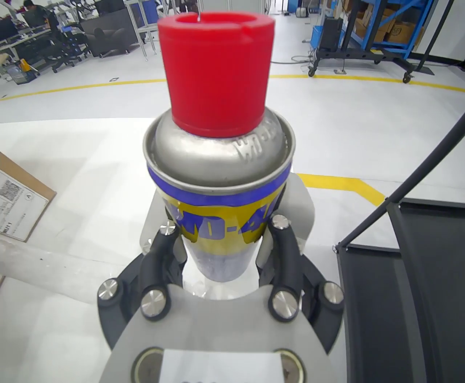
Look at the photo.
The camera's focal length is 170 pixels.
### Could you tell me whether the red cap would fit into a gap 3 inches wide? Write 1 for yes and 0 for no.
1

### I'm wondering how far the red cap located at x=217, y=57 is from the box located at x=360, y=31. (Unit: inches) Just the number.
122.3

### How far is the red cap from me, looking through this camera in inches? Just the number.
1.8

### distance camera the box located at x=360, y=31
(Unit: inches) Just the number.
74.7

